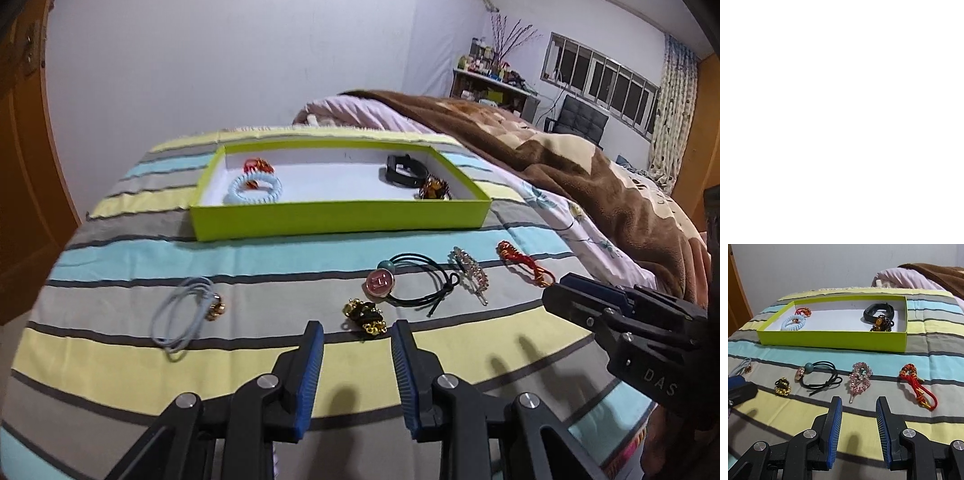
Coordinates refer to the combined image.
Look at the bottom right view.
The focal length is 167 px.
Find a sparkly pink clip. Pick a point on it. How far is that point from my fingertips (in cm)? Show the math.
Where the fingertips would meet: at (859, 406), depth ≈ 12.9 cm
Sparkly pink clip: at (860, 377), depth ≈ 19.9 cm
Ahead = object depth − fingertip depth = 19.9 − 12.9 = 7.0 cm
Right of the fingertips ≈ 0.2 cm
Down from the fingertips ≈ -1.5 cm
Total distance = √(ahead² + right² + down²) = √(7.0² + 0.2² + (-1.5)²) = 7.2 cm
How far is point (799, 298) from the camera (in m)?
0.511
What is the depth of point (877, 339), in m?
0.228
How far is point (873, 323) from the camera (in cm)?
30.3
